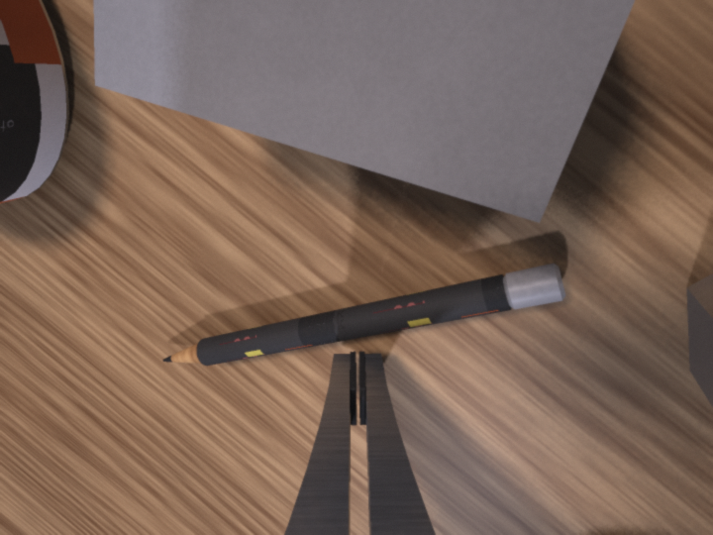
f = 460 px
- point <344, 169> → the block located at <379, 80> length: 55 millimetres.
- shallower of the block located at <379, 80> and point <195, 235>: The block located at <379, 80>.
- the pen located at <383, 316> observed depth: 124 millimetres.
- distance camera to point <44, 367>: 191 millimetres.
